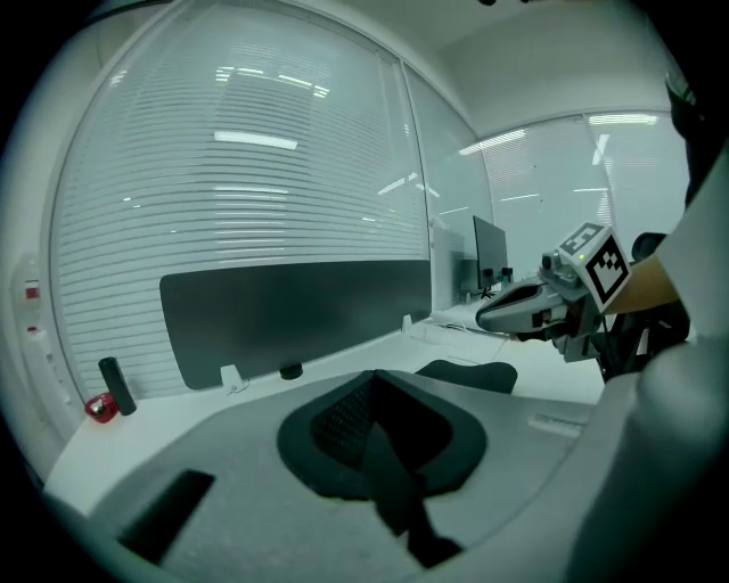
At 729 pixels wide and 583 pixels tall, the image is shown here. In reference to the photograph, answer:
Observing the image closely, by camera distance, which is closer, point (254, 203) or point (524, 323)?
point (524, 323)

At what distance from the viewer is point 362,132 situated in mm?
480

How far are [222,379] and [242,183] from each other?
427mm

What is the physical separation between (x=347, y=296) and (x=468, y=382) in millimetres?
342

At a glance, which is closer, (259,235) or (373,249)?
(259,235)

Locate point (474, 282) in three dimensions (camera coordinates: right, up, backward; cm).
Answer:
(62.5, 3.1, -93.6)

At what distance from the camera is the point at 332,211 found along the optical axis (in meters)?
0.44

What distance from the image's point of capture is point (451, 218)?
862 millimetres

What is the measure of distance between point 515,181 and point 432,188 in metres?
1.28

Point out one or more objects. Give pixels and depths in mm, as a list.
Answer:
- mat (467, 374): 316 mm

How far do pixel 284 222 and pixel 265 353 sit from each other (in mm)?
304

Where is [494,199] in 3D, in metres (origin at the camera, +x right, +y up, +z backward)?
(1.235, 0.872, -1.369)

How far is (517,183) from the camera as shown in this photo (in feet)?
3.85

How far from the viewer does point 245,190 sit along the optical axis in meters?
0.31

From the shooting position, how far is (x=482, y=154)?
51.93 inches

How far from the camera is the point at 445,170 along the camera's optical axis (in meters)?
0.82

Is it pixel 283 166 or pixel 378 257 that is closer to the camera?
pixel 283 166

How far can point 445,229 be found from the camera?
824 mm
